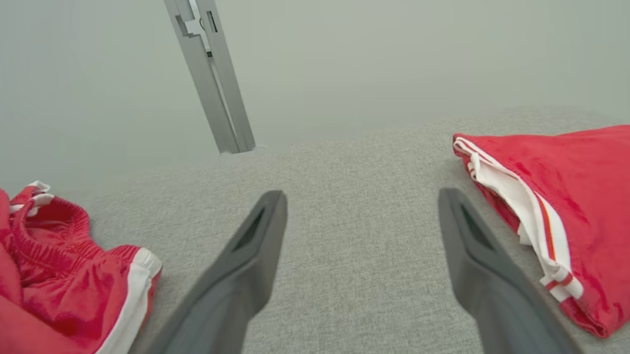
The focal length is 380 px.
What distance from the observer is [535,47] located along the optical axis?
68.9 cm

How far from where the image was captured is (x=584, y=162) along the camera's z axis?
0.870ft

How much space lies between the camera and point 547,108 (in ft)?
1.485

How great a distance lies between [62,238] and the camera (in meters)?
0.333

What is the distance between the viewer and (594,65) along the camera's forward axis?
27.75 inches

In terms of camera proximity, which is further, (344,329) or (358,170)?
(358,170)

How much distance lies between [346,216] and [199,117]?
0.537 m

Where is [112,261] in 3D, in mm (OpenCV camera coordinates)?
(-122, 51, 242)

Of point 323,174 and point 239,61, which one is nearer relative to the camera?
point 323,174

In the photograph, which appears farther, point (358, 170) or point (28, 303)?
point (358, 170)

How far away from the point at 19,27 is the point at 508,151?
802 millimetres

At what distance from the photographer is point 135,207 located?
382 millimetres

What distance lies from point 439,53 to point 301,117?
29.2cm

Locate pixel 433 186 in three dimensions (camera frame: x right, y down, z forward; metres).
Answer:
(0.103, 0.009, 0.322)

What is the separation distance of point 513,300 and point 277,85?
2.282 ft

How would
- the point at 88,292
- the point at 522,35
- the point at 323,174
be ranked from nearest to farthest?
the point at 88,292 → the point at 323,174 → the point at 522,35

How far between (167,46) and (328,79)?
11.52 inches

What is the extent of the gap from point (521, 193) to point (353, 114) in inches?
20.88

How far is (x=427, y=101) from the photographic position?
0.743 meters

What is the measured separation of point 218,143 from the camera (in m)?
0.789

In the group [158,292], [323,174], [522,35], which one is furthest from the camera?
[522,35]

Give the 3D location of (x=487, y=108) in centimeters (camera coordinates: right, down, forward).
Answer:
(35.5, -13.9, 74.9)

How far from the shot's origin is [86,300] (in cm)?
23.5
